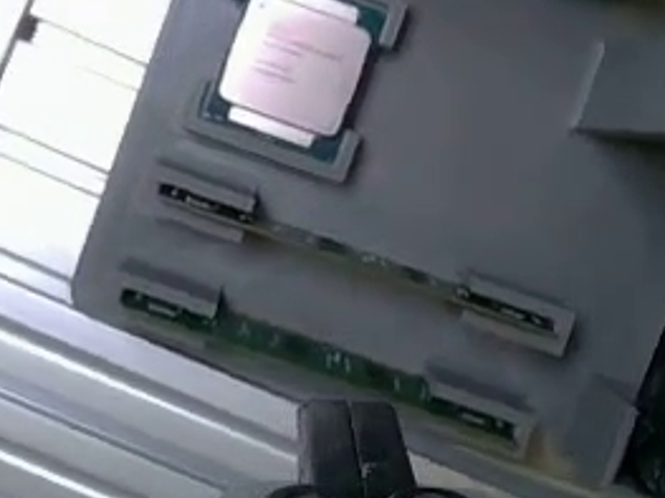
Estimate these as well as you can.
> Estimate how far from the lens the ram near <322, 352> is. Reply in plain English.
From the viewpoint of this photo, the ram near <322, 352> is 33.8 centimeters away.
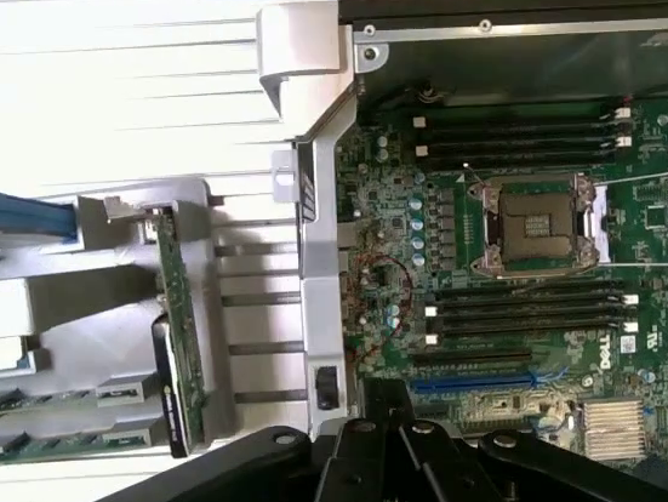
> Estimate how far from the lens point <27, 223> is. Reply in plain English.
From the viewpoint of this photo, point <27, 223> is 29.5 centimeters away.
